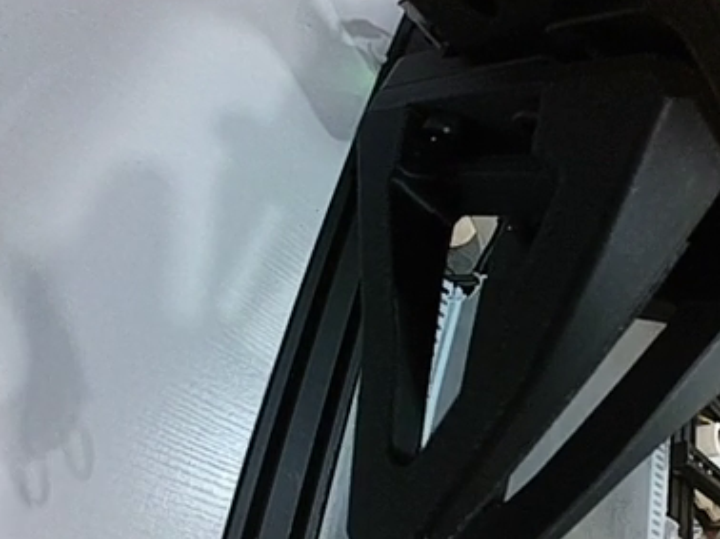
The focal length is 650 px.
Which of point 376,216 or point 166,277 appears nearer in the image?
point 376,216

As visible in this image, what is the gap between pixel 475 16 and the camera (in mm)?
105

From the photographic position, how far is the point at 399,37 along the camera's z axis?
21.73 inches

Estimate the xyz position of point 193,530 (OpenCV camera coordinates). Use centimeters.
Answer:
(-8.9, 13.3, 31.4)

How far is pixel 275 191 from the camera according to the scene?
420mm

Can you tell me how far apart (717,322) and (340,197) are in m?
0.372

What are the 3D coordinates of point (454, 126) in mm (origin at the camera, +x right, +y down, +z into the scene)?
(16, -25, 111)

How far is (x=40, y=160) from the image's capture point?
32.2 centimetres

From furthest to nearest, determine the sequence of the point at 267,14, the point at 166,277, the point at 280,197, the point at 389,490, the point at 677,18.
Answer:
the point at 267,14 → the point at 280,197 → the point at 166,277 → the point at 389,490 → the point at 677,18

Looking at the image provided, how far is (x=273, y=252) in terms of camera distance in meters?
0.405

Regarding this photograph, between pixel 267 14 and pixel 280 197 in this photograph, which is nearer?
pixel 280 197

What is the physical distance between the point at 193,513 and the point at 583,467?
0.269 m

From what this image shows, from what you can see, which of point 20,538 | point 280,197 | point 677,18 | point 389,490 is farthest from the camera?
point 280,197

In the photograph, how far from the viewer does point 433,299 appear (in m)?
0.115

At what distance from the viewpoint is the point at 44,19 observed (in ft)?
1.123

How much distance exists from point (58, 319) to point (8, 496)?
0.091m

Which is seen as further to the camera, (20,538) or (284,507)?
(284,507)

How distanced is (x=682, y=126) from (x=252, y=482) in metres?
0.320

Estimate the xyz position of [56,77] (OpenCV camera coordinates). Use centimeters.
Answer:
(-17.5, -11.1, 33.9)

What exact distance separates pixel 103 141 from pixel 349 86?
0.213 m

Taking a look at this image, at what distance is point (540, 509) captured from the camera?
0.100 m

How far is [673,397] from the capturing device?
95 mm

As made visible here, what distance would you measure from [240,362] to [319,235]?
10.9 cm
